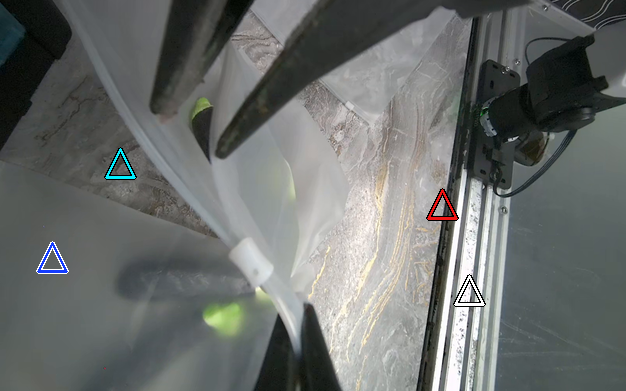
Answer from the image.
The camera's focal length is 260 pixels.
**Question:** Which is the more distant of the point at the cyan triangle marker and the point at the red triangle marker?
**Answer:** the point at the red triangle marker

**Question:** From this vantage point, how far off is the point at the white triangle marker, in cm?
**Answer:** 38.5 cm

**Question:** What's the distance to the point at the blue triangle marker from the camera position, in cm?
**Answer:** 25.3 cm

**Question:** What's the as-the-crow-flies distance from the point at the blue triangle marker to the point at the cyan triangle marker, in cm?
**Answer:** 10.4 cm

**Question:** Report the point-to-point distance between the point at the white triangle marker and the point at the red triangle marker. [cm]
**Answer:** 11.3 cm

